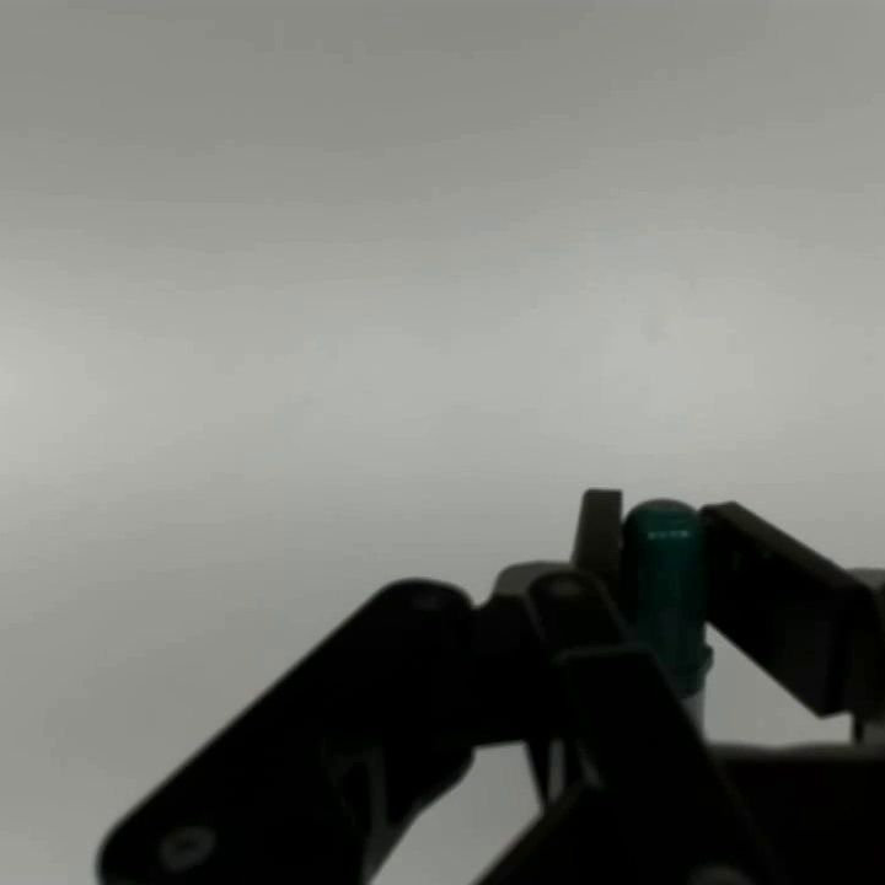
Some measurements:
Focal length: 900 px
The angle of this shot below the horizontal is 83 deg.
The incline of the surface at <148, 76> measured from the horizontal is 0 deg.
